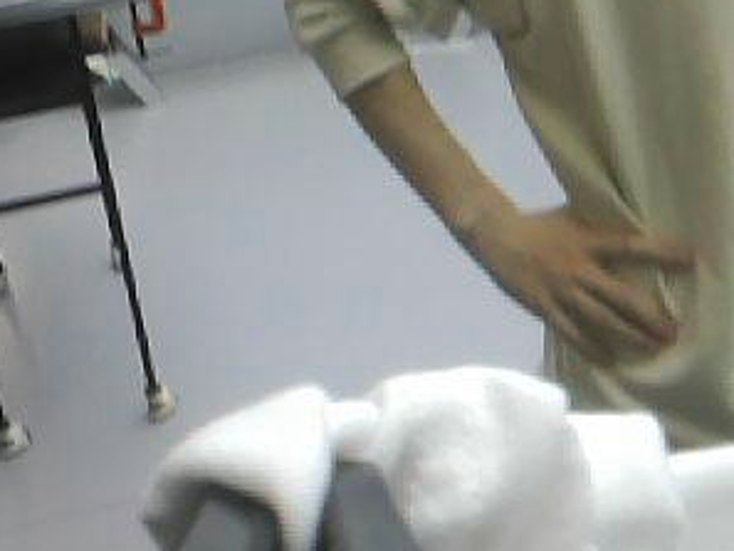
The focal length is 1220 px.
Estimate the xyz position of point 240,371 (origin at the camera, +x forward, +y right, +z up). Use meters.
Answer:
(3.081, -0.319, -0.244)

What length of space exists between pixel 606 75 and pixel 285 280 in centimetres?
262.8

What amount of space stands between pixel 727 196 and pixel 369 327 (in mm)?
2283

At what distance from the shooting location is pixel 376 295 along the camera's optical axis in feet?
11.061

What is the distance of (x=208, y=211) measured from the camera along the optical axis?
4.093m

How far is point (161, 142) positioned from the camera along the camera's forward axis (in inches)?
189.35

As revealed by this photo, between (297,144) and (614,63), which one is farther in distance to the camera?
(297,144)

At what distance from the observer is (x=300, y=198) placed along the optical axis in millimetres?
4076

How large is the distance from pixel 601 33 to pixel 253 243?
2915 mm

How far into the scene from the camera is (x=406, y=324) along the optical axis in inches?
125.54

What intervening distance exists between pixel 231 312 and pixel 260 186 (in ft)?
3.136

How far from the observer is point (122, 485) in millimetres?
2680

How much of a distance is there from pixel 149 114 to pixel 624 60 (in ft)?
14.256

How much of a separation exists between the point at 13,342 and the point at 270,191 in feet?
3.760

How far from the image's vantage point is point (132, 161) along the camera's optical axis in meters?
4.631

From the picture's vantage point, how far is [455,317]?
125.91 inches

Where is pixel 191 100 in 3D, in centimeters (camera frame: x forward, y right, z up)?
(520.3, -75.6, 75.8)

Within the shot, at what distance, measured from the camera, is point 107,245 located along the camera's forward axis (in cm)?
389.9

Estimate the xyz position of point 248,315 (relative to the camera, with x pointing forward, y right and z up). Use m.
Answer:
(3.358, -0.327, -0.109)
